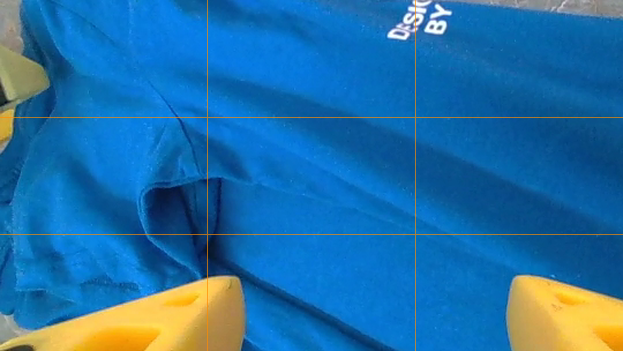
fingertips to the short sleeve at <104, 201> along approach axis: 13.2 centimeters.
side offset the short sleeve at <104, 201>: 14.7 centimeters left.
